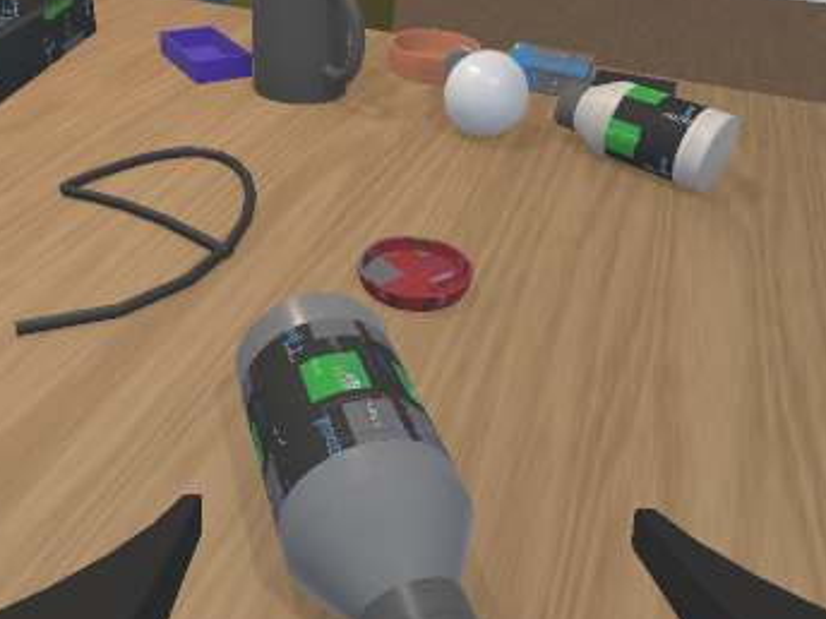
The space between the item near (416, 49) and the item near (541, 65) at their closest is 2.0 centimeters.
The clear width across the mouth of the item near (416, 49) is 6.4 centimeters.
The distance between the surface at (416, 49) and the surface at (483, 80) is 17.4 centimeters.
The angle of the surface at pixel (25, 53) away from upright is 0 deg.
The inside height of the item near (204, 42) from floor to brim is 1.4 centimeters.
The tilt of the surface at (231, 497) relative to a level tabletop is 0 deg.
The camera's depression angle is 35 deg.
